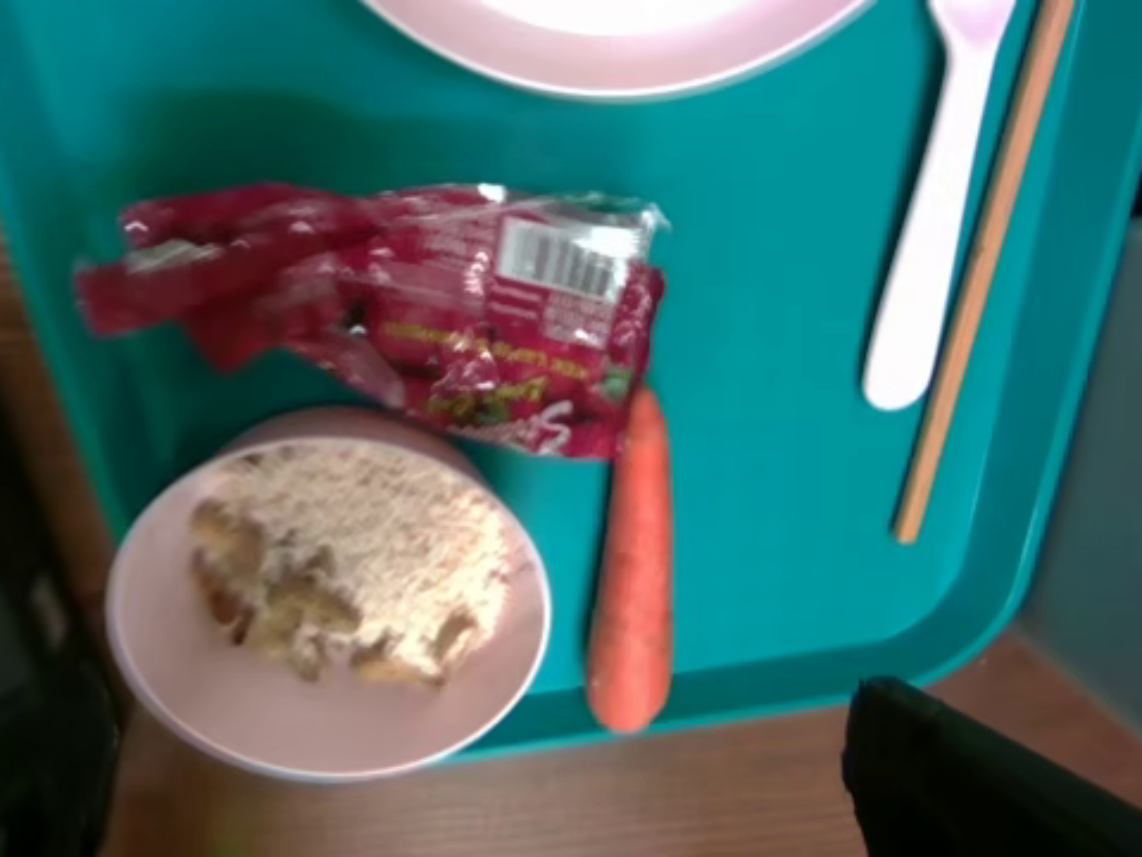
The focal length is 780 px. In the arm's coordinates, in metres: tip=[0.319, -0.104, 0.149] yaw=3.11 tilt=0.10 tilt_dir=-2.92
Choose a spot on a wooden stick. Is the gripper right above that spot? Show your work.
Wooden stick: pixel (1036, 82)
Going straight down, the gripper lands at: (434, 354)
Offset right in the picture: about 0.163 m
Offset up in the picture: about 0.071 m
Picture right, in the arm's axes = (cos(yaw), sin(yaw)) = (cos(3.11), sin(3.11)) = (-1.000, 0.032)
Picture up, in the arm's axes = (-sin(yaw), cos(yaw)) = (-0.032, -1.000)
Move = offset right * picture right + offset up * picture up = 0.163 * (-1.000, 0.032) + 0.071 * (-0.032, -1.000) = (-0.165, -0.066) m
New position = tip + move = (0.319, -0.104) + (-0.165, -0.066) = (0.154, -0.170) m
Length of the move = sqrt((-0.165)^2 + (-0.066)^2) = 0.178 m
Lined up (within 0.02 m)? 0.178 >= 0.02, so no
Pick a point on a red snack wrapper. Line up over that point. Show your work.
Red snack wrapper: pixel (465, 293)
Going straight down, the gripper lands at: (434, 354)
Offset right in the picture: about 0.009 m
Offset up in the picture: about 0.016 m
Picture right, in the arm's axes = (cos(yaw), sin(yaw)) = (cos(3.11), sin(3.11)) = (-1.000, 0.032)
Picture up, in the arm's axes = (-sin(yaw), cos(yaw)) = (-0.032, -1.000)
Move = offset right * picture right + offset up * picture up = 0.009 * (-1.000, 0.032) + 0.016 * (-0.032, -1.000) = (-0.010, -0.016) m
New position = tip + move = (0.319, -0.104) + (-0.010, -0.016) = (0.309, -0.120) m
Length of the move = sqrt((-0.010)^2 + (-0.016)^2) = 0.019 m
Already lined up (within 0.02 m)? 0.019 < 0.02, so yes
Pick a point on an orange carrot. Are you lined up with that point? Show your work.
Orange carrot: pixel (634, 605)
Going straight down, the gripper lands at: (434, 354)
Offset right in the picture: about 0.065 m
Offset up in the picture: about -0.087 m
Picture right, in the arm's axes = (cos(yaw), sin(yaw)) = (cos(3.11), sin(3.11)) = (-1.000, 0.032)
Picture up, in the arm's axes = (-sin(yaw), cos(yaw)) = (-0.032, -1.000)
Move = offset right * picture right + offset up * picture up = 0.065 * (-1.000, 0.032) + (-0.087) * (-0.032, -1.000) = (-0.062, 0.089) m
New position = tip + move = (0.319, -0.104) + (-0.062, 0.089) = (0.257, -0.015) m
Length of the move = sqrt((-0.062)^2 + 0.089^2) = 0.108 m
Lined up (within 0.02 m)? 0.108 >= 0.02, so no
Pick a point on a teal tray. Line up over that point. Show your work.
Teal tray: pixel (132, 98)
Going straight down, the gripper lands at: (434, 354)
Offset right in the picture: about -0.074 m
Offset up in the picture: about 0.065 m
Picture right, in the arm's axes = (cos(yaw), sin(yaw)) = (cos(3.11), sin(3.11)) = (-1.000, 0.032)
Picture up, in the arm's axes = (-sin(yaw), cos(yaw)) = (-0.032, -1.000)
Move = offset right * picture right + offset up * picture up = -0.074 * (-1.000, 0.032) + 0.065 * (-0.032, -1.000) = (0.072, -0.067) m
New position = tip + move = (0.319, -0.104) + (0.072, -0.067) = (0.391, -0.171) m
Length of the move = sqrt(0.072^2 + (-0.067)^2) = 0.098 m
Already lined up (within 0.02 m)? 0.098 >= 0.02, so no
